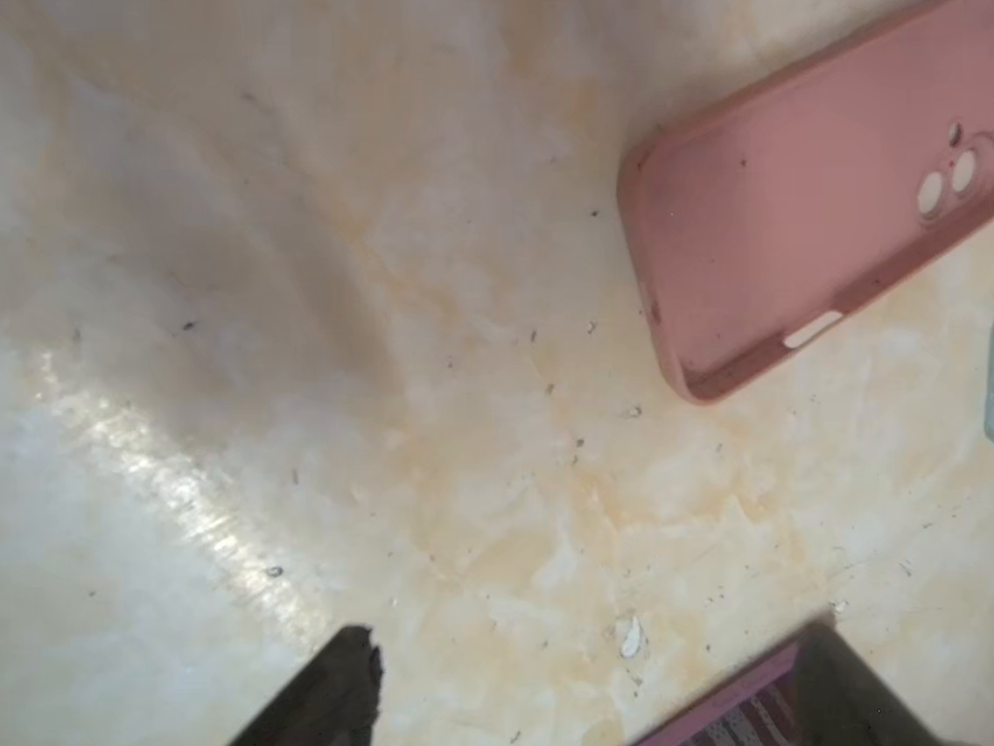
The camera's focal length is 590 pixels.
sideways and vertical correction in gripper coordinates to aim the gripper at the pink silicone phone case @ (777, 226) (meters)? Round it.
It's 0.06 m right and 0.03 m up in the gripper's frame.

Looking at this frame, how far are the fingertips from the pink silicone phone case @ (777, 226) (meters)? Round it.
Distance is 0.12 m.

